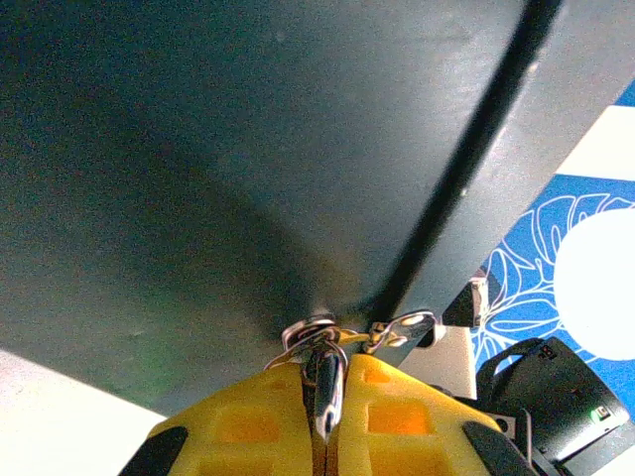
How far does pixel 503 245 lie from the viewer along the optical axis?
2.005 feet

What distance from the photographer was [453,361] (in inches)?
7.98

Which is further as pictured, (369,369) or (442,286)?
(442,286)

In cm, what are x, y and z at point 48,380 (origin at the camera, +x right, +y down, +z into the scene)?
(-8.8, 4.7, 12.5)

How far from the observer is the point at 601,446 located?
0.752 ft

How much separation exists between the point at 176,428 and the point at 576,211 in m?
0.702

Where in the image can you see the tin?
(249, 150)

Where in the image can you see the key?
(324, 382)

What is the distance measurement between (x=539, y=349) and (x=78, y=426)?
25.1cm

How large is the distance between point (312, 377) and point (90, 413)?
0.120 meters

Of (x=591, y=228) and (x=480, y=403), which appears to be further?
(x=591, y=228)

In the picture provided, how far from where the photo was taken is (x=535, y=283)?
0.618 meters

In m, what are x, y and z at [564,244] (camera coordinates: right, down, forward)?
(0.391, 0.014, 0.615)

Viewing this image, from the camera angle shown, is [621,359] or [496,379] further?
[621,359]

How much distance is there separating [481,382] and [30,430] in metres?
0.242

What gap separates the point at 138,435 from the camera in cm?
19.3

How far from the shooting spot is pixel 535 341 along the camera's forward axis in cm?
25.8

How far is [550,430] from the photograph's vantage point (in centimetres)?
22.4

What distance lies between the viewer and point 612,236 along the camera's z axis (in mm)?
617
